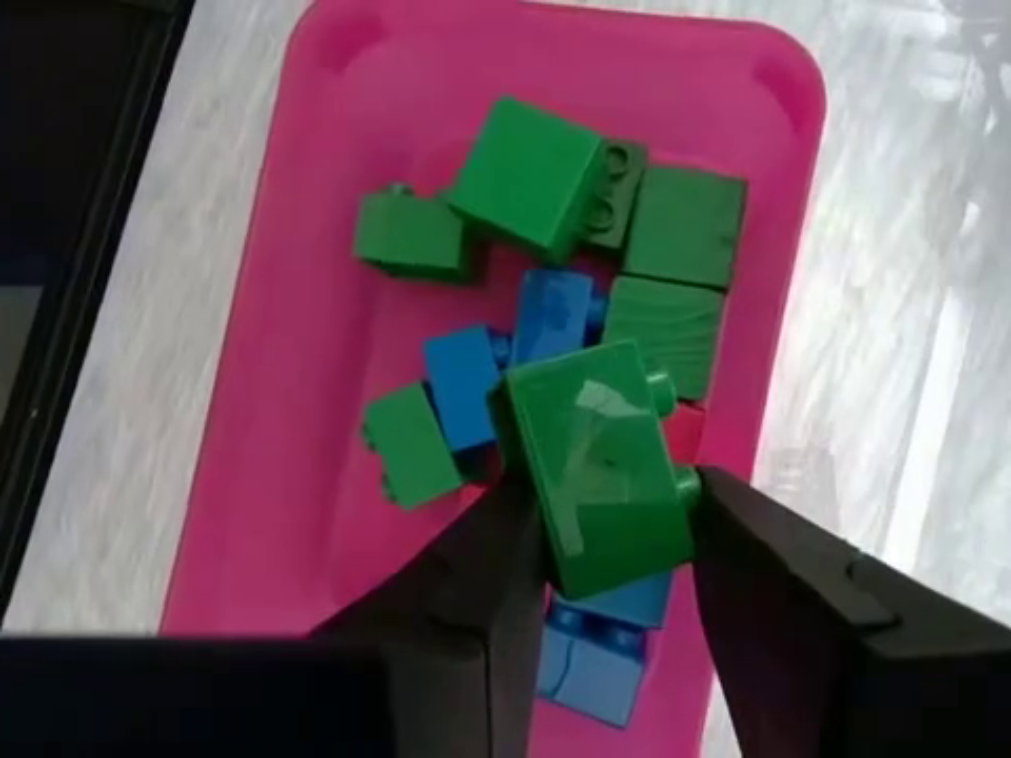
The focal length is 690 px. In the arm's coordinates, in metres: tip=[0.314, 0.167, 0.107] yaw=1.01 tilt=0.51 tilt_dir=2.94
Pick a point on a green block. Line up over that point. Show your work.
Green block: at (603, 464)
Where the gripper would land: (614, 496)
Error right in the image ≈ 0.001 m
Error up in the image ≈ 0.006 m
Image right, in the arm's axes = (cos(yaw), sin(yaw)) = (cos(1.01), sin(1.01)) = (0.532, 0.847)
Image up, in the arm's axes = (-sin(yaw), cos(yaw)) = (-0.847, 0.532)
Move = error right × image right + error up × image up = 0.001 × (0.532, 0.847) + 0.006 × (-0.847, 0.532) = (-0.005, 0.004) m
Target = tip + move = (0.314, 0.167) + (-0.005, 0.004) = (0.309, 0.171) m
Length of the move = √((-0.005)² + 0.004²) = 0.006 m
Lined up to begin with (within 0.02 m)? 0.006 < 0.02, so yes
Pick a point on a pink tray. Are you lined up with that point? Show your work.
Pink tray: at (300, 422)
Where the gripper would land: (614, 496)
Error right in the image ≈ -0.105 m
Error up in the image ≈ 0.018 m
Image right, in the arm's axes = (cos(yaw), sin(yaw)) = (cos(1.01), sin(1.01)) = (0.532, 0.847)
Image up, in the arm's axes = (-sin(yaw), cos(yaw)) = (-0.847, 0.532)
Move = error right × image right + error up × image up = -0.105 × (0.532, 0.847) + 0.018 × (-0.847, 0.532) = (-0.071, -0.079) m
Target = tip + move = (0.314, 0.167) + (-0.071, -0.079) = (0.243, 0.088) m
Length of the move = √((-0.071)² + (-0.079)²) = 0.106 m
Lined up (within 0.02 m)? 0.106 ≥ 0.02, so no
